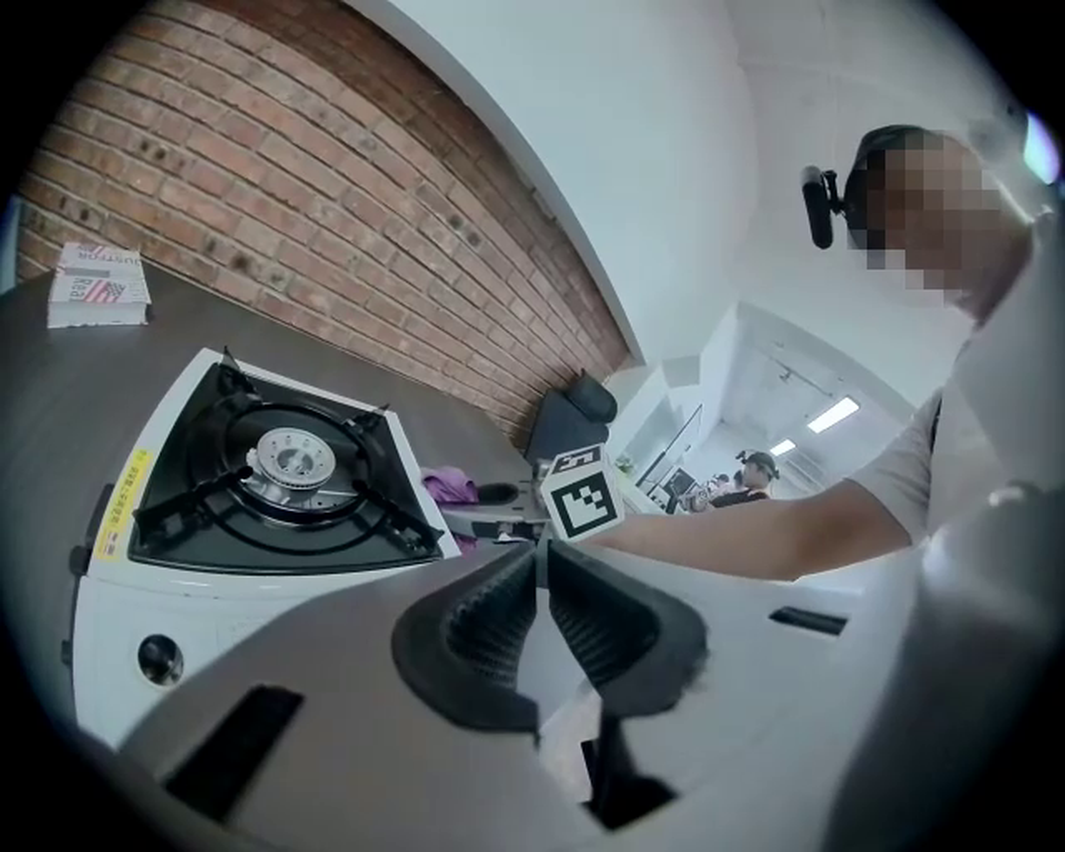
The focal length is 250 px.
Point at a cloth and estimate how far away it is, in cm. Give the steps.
Location: (451, 488)
Edges: (427, 487), (475, 484)
Size in the image = sqrt((475 - 427)^2 + (487 - 484)^2) = 48 px
Actual size: about 5.2 cm
Depth = focal length * actual size / size in the image = 250 * 5.2 / 48 = 27.1 cm
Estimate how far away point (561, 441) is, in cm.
115.6
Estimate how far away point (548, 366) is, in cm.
108.1
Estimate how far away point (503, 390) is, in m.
1.00
